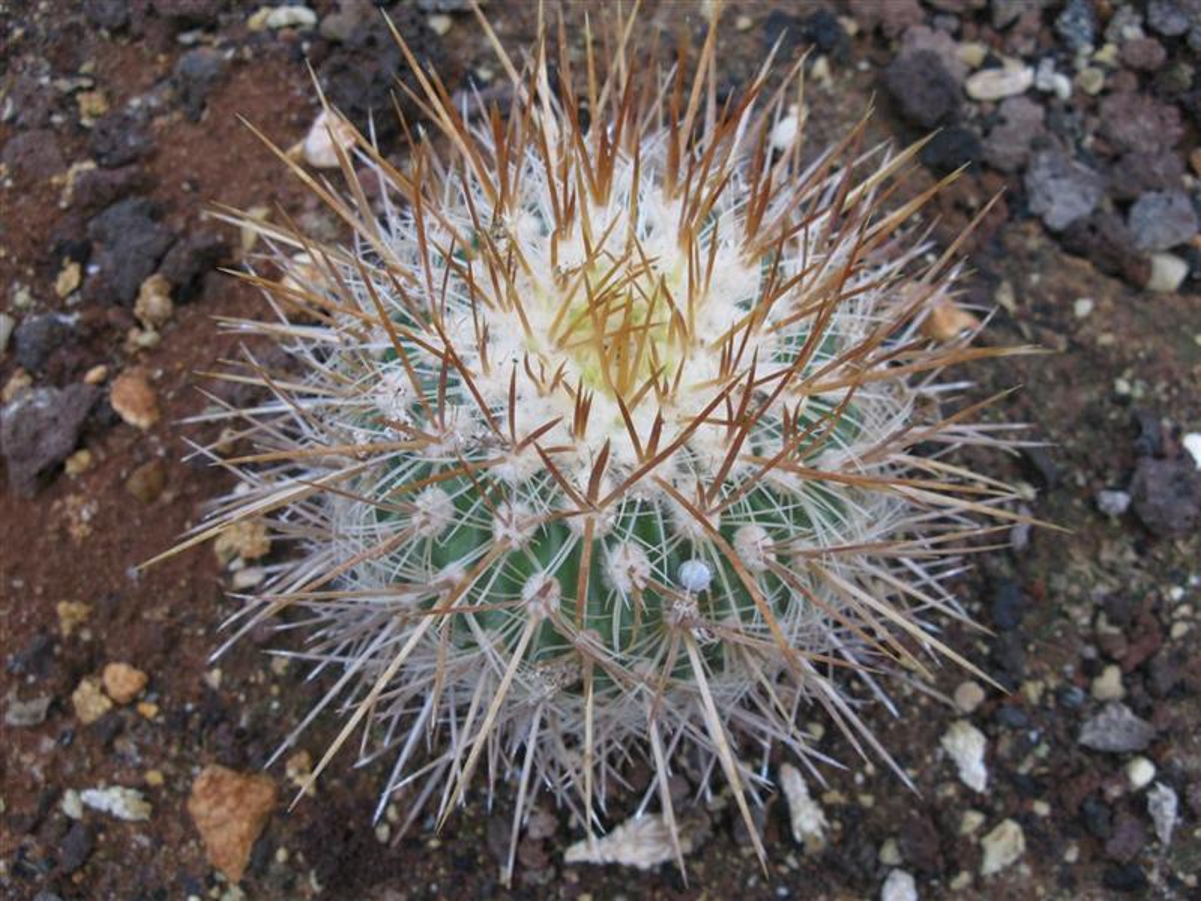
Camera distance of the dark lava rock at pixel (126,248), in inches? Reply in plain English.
The estimated depth of the dark lava rock at pixel (126,248) from the camera is 12.8in.
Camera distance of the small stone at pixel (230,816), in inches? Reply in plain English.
The estimated depth of the small stone at pixel (230,816) from the camera is 11.4in.
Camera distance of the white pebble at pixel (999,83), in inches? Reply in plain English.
The estimated depth of the white pebble at pixel (999,83) from the camera is 13.7in.
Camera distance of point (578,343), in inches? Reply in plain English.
The estimated depth of point (578,343) from the camera is 9.5in.
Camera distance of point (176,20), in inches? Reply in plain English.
The estimated depth of point (176,20) from the camera is 13.8in.
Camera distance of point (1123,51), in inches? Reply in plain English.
The estimated depth of point (1123,51) from the camera is 13.7in.
